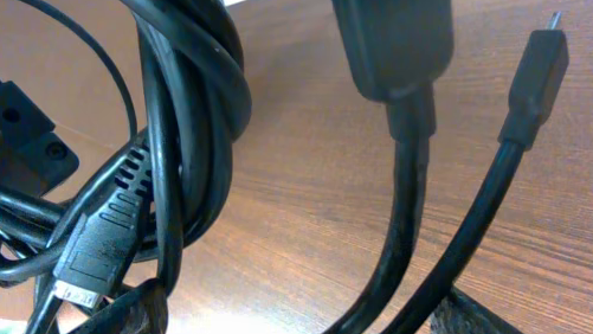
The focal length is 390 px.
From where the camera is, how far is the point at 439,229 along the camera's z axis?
1.194ft

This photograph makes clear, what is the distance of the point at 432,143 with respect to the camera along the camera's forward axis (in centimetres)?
40.6

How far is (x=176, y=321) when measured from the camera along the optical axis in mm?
568

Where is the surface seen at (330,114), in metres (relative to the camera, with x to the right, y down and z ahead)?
(0.048, -0.073, 0.532)

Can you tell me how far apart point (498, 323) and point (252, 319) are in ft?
1.446

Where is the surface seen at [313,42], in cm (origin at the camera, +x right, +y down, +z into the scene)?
(2.8, -20.6, 63.4)

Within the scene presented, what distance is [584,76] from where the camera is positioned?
1.091 feet

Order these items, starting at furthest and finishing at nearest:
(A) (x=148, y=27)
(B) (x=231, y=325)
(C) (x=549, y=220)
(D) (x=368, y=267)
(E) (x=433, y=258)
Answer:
(B) (x=231, y=325) → (D) (x=368, y=267) → (E) (x=433, y=258) → (C) (x=549, y=220) → (A) (x=148, y=27)

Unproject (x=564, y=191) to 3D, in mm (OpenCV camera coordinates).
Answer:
(218, 20, 307)

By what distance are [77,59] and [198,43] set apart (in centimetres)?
91.8

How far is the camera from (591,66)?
1.087 feet

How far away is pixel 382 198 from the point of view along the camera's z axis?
41.9 cm

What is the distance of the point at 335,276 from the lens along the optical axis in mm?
419

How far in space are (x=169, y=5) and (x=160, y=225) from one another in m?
0.048

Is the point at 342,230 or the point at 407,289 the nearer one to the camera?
the point at 407,289

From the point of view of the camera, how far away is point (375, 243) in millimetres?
403

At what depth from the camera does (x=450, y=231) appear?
1.168 ft

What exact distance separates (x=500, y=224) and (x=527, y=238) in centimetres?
2.4

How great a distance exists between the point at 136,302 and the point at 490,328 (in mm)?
70

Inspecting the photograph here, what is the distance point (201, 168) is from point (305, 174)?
1.421 ft

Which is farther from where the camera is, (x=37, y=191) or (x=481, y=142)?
(x=481, y=142)

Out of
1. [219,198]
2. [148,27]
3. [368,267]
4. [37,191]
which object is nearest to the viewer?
[148,27]

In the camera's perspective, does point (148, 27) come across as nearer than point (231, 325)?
Yes
